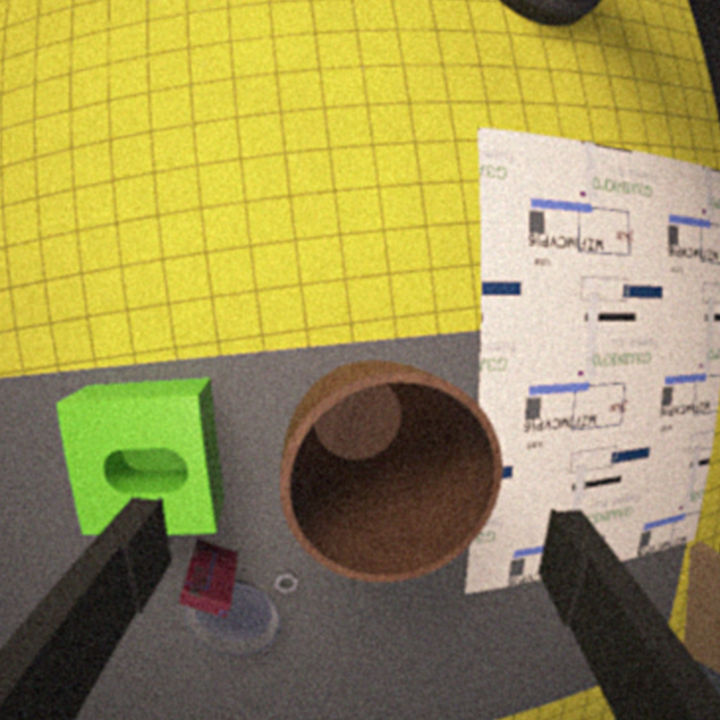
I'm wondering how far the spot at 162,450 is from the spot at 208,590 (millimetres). ~79 mm.
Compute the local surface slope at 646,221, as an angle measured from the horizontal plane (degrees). ~0 deg.
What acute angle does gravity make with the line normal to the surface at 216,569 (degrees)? ~90 deg.
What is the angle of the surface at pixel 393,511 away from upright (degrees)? ~8 deg.
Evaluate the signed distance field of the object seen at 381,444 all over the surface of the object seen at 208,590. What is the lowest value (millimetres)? ~70 mm.
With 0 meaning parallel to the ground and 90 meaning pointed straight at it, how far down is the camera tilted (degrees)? ~78 deg.
